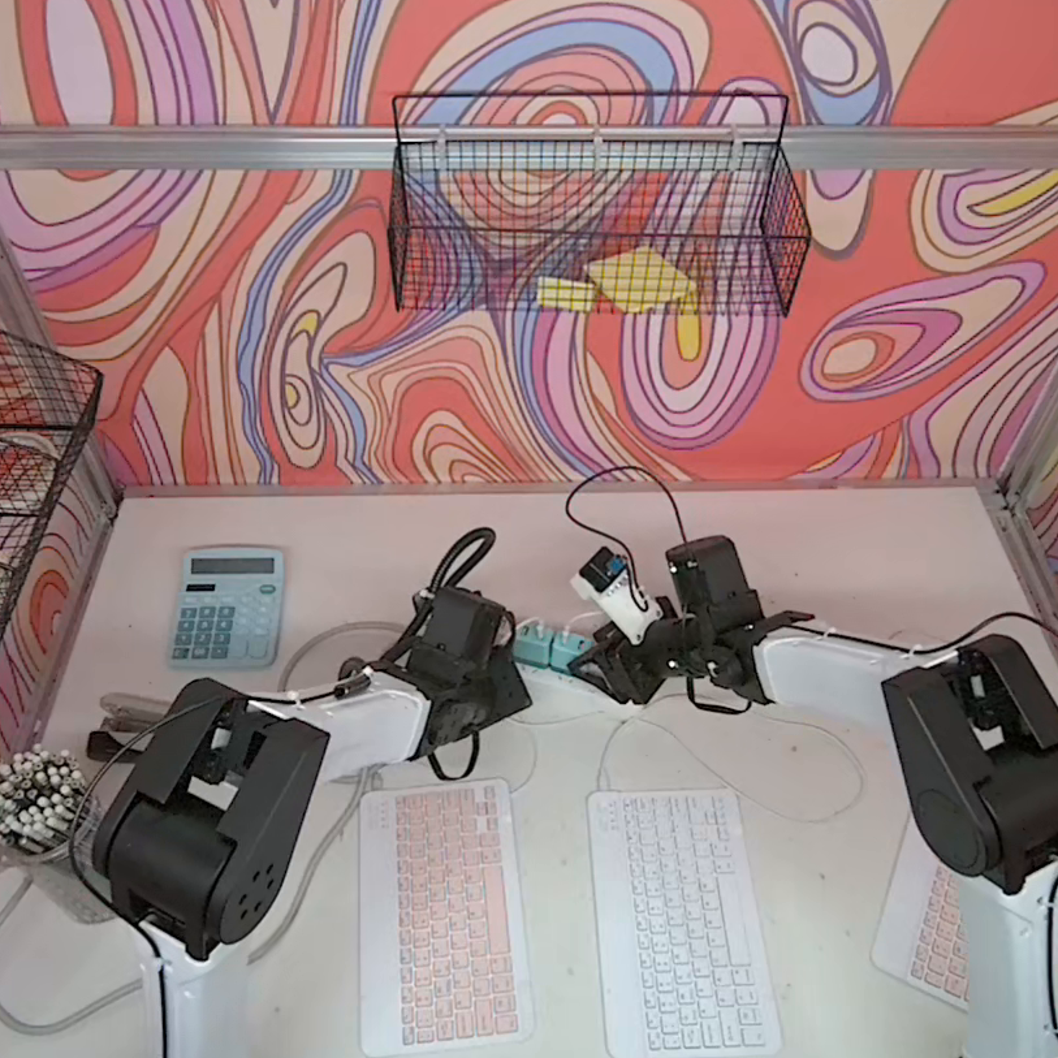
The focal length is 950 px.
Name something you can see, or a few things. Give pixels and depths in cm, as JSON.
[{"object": "yellow sticky notes", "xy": [642, 276], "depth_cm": 92.6}, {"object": "middle white keyboard", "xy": [683, 945], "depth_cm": 86.4}]
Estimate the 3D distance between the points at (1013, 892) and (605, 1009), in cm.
38.1
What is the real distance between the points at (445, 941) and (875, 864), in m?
0.414
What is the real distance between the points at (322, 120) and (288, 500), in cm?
48.8
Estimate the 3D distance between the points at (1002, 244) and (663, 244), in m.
0.360
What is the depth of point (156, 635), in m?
1.084
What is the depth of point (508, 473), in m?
1.267
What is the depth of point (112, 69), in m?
0.879
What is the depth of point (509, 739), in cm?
99.0
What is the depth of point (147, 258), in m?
1.020
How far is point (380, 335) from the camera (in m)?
1.098
